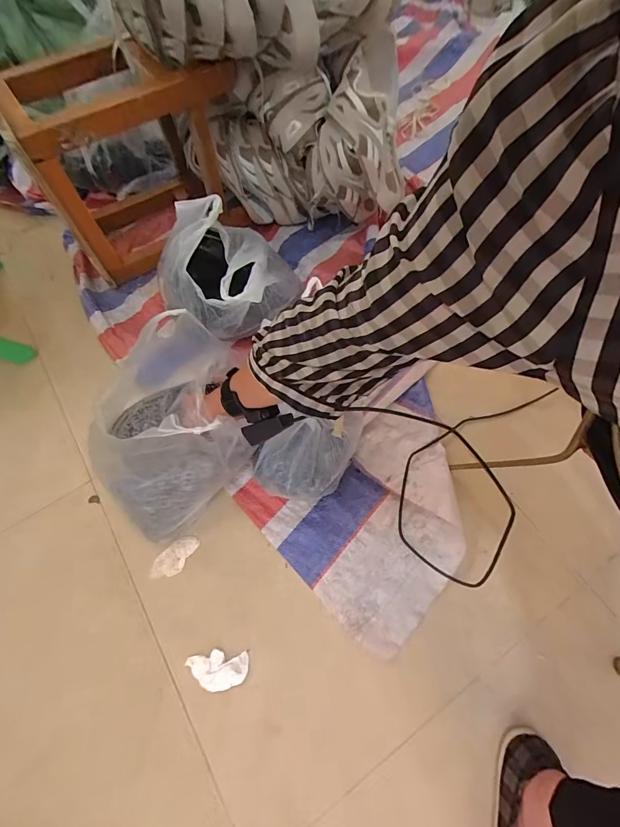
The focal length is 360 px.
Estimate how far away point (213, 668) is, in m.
0.53
